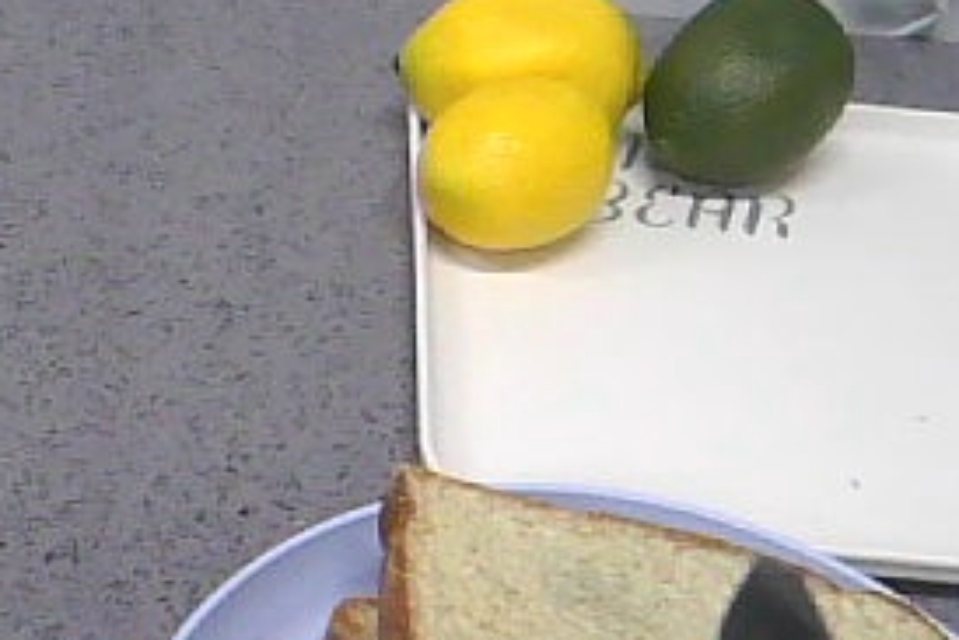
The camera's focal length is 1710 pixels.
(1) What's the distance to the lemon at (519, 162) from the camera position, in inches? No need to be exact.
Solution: 22 in
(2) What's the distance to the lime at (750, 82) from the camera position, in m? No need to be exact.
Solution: 0.60 m
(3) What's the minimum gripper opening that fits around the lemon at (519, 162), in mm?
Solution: 65 mm
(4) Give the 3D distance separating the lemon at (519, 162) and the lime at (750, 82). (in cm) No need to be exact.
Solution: 10 cm
